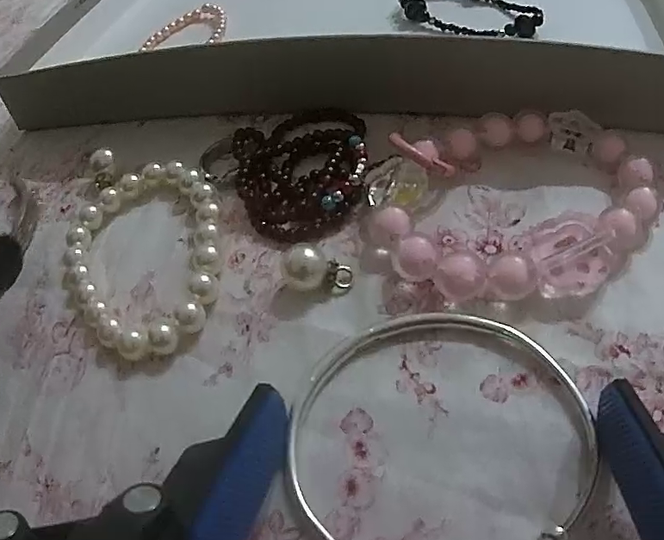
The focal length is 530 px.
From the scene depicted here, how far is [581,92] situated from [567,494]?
12.8 cm

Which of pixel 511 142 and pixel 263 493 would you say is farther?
pixel 511 142

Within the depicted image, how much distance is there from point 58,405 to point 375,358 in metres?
0.10

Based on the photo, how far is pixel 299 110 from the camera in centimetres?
19.4

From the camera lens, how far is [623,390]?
0.324ft

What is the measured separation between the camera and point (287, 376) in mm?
134

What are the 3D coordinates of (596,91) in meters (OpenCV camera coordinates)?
(0.086, -0.061, 0.154)

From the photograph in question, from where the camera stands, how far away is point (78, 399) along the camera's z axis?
0.14 meters

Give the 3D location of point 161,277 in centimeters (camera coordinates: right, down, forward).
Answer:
(-5.4, 0.3, 16.1)

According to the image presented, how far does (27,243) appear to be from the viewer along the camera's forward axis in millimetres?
184

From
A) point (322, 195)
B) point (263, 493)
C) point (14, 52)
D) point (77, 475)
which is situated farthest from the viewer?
point (14, 52)

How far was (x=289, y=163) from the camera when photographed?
0.580ft

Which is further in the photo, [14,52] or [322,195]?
[14,52]

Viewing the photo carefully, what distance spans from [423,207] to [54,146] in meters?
0.18

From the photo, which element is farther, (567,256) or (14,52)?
(14,52)

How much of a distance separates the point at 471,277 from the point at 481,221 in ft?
0.09

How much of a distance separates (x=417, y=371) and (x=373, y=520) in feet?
0.13

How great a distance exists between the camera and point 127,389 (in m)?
0.14

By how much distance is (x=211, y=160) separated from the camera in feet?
0.62

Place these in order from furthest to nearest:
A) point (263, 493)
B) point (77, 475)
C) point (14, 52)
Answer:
point (14, 52) → point (77, 475) → point (263, 493)

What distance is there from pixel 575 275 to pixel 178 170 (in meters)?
0.13

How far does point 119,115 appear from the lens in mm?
215

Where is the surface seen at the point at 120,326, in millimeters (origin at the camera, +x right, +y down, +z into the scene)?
(-63, 16, 147)
